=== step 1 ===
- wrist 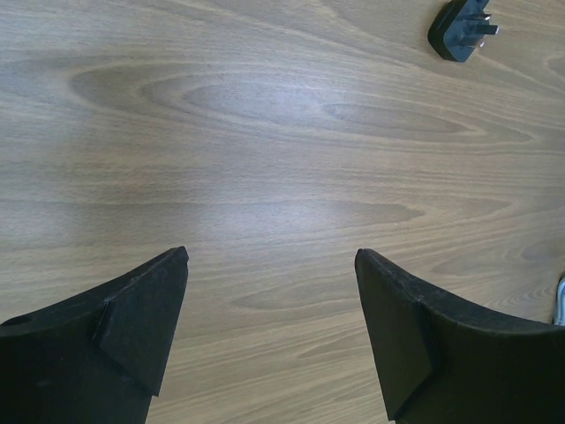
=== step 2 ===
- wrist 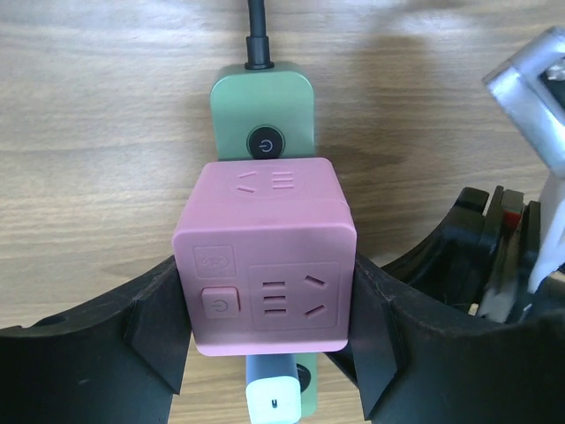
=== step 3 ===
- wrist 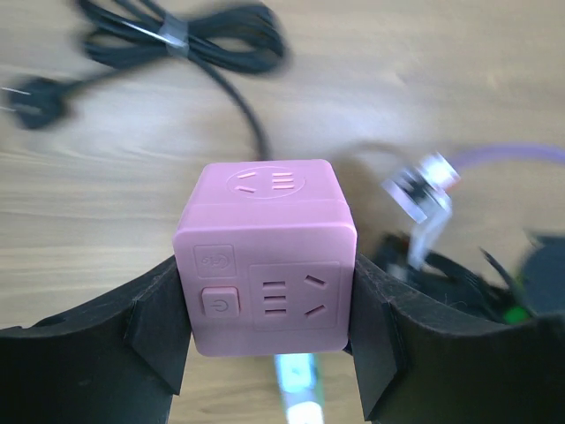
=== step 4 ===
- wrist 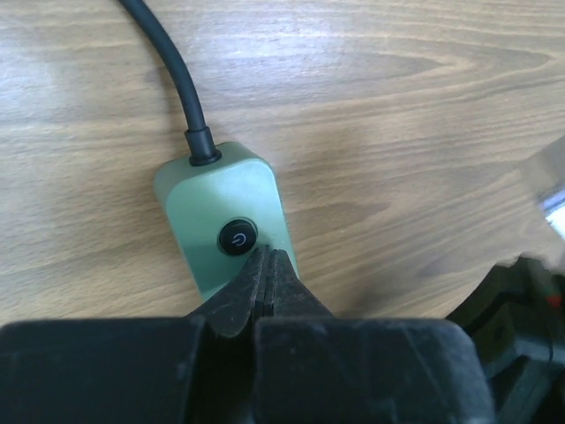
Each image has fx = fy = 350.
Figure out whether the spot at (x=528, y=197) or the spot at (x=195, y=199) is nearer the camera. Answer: the spot at (x=195, y=199)
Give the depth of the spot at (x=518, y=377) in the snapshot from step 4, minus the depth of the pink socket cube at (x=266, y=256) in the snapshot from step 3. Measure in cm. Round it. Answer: 2 cm
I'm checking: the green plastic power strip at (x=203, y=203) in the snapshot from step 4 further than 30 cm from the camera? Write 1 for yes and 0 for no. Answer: 0
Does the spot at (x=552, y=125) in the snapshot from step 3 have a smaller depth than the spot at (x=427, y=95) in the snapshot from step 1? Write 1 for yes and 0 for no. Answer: 0
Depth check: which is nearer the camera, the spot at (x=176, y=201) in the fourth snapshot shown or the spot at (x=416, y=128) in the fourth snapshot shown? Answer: the spot at (x=176, y=201) in the fourth snapshot shown
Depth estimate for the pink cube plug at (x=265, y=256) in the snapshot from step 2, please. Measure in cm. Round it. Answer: 11 cm
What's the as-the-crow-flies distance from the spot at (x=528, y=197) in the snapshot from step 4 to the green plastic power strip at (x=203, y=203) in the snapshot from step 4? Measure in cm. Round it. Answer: 28 cm
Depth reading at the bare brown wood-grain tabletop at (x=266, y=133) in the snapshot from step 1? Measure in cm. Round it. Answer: 23 cm
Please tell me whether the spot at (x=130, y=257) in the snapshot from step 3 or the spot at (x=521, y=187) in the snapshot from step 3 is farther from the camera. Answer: the spot at (x=521, y=187) in the snapshot from step 3
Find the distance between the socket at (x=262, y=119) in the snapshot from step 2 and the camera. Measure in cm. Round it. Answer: 16 cm
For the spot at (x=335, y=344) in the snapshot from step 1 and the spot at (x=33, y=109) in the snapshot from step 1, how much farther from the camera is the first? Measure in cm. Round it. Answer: 16 cm
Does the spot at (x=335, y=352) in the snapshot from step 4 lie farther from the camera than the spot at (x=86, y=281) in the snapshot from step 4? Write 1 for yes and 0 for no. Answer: 0
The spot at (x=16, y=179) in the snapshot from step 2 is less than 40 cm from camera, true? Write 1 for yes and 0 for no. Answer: 1
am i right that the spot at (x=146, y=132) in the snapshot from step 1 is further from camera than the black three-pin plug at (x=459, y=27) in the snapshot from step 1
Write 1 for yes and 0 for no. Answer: 0
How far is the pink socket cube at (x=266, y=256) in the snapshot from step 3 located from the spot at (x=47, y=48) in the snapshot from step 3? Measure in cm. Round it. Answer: 28 cm
